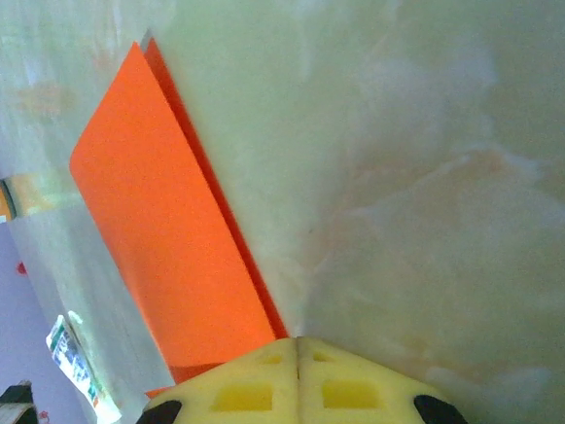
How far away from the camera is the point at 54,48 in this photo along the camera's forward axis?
0.559 ft

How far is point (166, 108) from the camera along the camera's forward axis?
0.105m

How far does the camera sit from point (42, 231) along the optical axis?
0.354 meters

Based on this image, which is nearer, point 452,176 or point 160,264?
point 452,176

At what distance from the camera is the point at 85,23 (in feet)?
0.451

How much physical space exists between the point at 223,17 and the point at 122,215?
9.7 centimetres

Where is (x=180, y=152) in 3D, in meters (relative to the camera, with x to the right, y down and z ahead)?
(-0.029, -0.017, 0.107)

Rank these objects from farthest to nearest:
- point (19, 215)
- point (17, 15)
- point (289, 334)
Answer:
point (19, 215) → point (17, 15) → point (289, 334)

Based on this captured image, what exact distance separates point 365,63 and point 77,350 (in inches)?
17.38

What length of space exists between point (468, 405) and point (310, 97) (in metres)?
0.062

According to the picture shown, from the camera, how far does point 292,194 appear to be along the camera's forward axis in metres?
0.083

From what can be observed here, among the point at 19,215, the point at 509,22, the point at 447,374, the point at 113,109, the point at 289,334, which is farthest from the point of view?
the point at 19,215

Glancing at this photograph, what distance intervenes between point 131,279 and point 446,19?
0.158m

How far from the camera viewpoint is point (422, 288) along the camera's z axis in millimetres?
65

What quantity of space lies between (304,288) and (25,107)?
0.825 feet

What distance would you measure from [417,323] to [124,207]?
0.118 metres

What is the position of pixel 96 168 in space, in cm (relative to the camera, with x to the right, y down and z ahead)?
(-7.6, -1.8, 15.5)

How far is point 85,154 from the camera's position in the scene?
6.23 inches

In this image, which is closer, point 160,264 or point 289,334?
point 289,334

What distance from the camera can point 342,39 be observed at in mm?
62

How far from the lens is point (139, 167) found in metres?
0.127

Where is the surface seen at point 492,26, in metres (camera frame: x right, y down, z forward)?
(0.026, -0.023, 0.046)

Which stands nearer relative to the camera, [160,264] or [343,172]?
[343,172]
